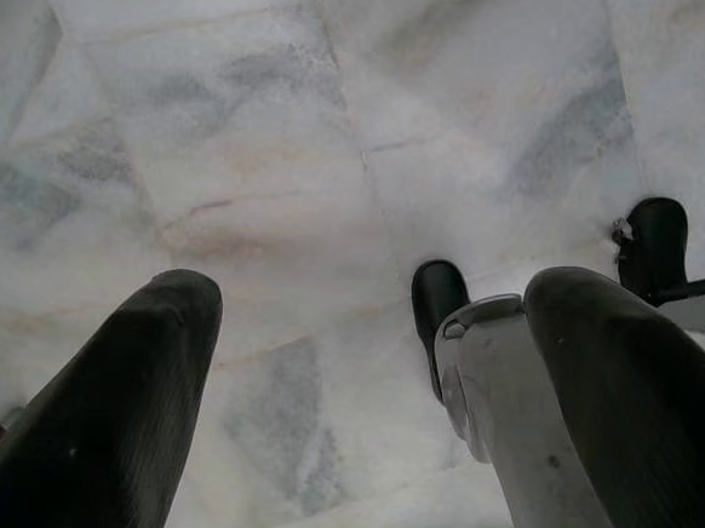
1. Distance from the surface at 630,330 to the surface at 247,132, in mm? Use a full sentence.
From the surface at 247,132 to the surface at 630,330 it is 587 mm.
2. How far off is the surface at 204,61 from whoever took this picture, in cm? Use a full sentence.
The distance from the camera to the surface at 204,61 is 59.7 cm.
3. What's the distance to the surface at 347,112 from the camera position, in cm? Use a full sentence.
Looking through the camera, the surface at 347,112 is about 60.2 cm away.
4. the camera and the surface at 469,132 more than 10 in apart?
Yes.
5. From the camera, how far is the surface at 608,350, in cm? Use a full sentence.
In this image, the depth of the surface at 608,350 is roughly 7.5 cm.
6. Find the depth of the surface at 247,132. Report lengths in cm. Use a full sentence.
Measured from the camera, the surface at 247,132 is 60.8 cm away.
